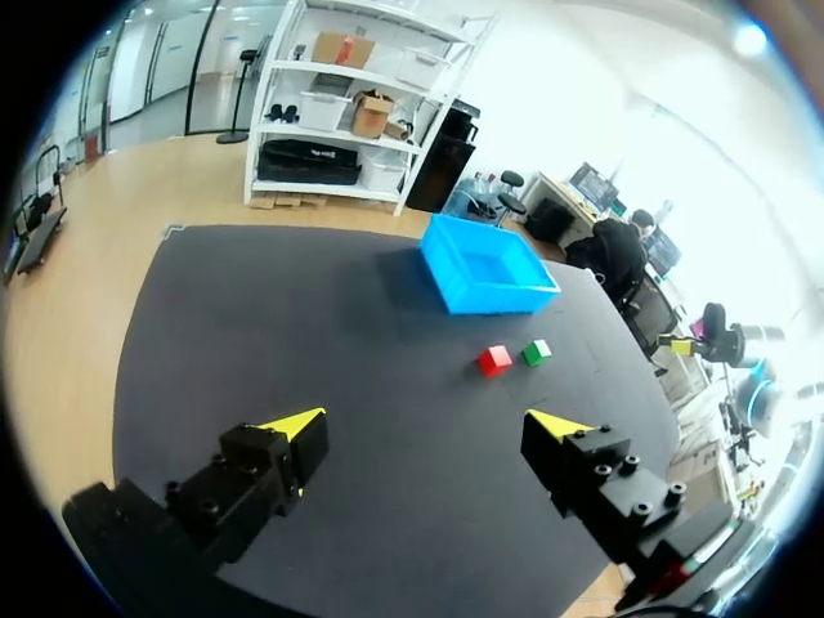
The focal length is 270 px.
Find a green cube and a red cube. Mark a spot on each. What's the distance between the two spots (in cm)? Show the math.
Green cube: pixel (538, 352), depth ≈ 39.3 cm
Red cube: pixel (493, 361), depth ≈ 34.4 cm
Offset across the image ≈ 8.7 cm
Depth offset = 39.3 − 34.4 = 4.9 cm
Distance = √(offset across the image² + depth offset²) = √(8.7² + 4.9²) = 10.0 cm
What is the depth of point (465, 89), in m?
1.58
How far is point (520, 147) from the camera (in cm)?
212.8
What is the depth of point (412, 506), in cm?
21.4
